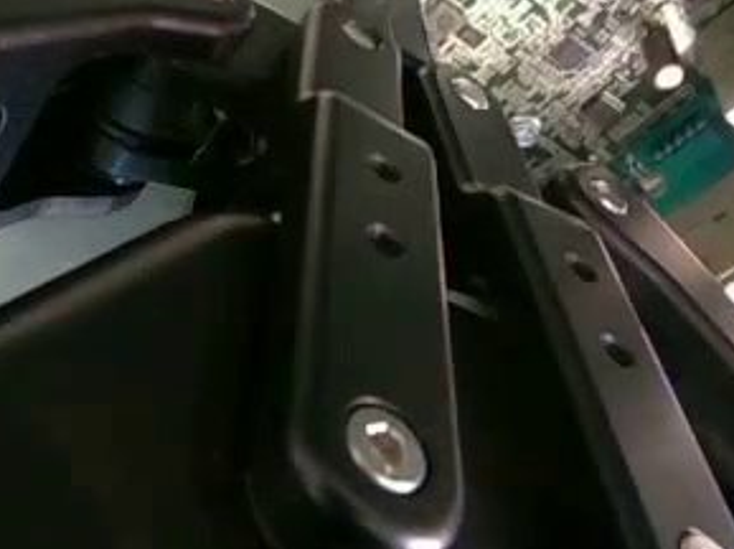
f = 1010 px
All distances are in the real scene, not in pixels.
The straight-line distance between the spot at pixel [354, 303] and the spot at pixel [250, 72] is 4.8 centimetres.
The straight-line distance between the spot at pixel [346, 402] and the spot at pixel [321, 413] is 0.3 centimetres.
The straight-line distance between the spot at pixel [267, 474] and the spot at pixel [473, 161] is 6.2 centimetres.
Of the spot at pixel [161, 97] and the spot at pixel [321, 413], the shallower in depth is the spot at pixel [321, 413].
